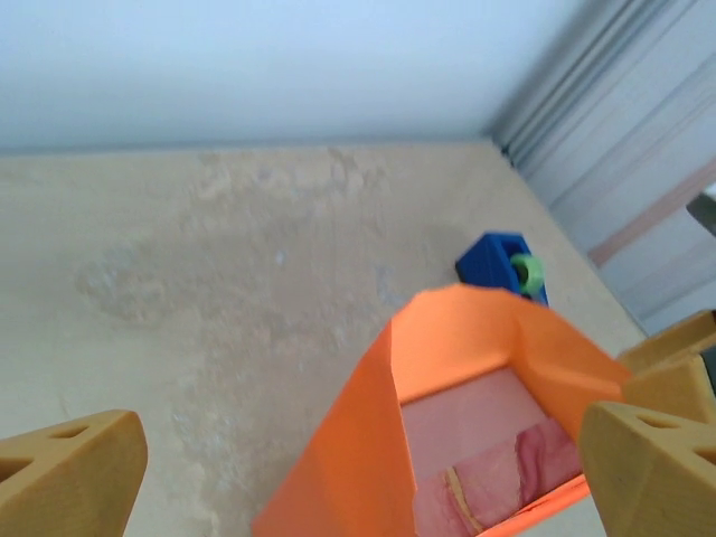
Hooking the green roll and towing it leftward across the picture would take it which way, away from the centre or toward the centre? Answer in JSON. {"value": "toward the centre"}
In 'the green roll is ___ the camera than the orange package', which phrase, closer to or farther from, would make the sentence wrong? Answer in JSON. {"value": "closer to"}
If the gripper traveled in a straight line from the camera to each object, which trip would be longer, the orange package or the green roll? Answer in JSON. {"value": "the green roll"}
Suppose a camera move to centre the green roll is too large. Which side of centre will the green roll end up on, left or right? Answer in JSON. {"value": "left"}
